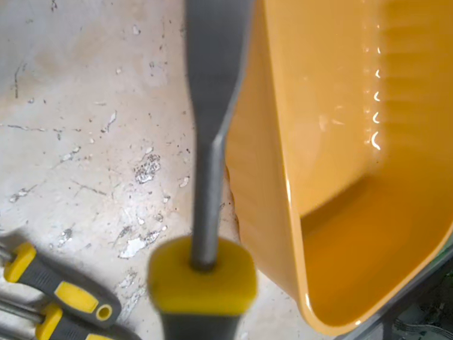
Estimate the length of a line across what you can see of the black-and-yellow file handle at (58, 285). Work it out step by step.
True size ≈ 5.8 cm
Opposite edges: (13, 259), (115, 320)
Size in the image = √((115 − 13)² + (320 − 259)²) = 119 px
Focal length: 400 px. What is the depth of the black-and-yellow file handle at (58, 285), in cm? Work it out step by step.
Depth = focal length × true size / size in the image = 400 × 5.8 / 119 = 19.5 cm
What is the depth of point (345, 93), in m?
0.268
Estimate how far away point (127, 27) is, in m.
0.183
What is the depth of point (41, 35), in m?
0.165
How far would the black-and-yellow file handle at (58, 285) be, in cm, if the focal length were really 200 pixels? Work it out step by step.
Depth = focal length × true size / size in the image = 200 × 5.8 / 119 = 9.7 cm
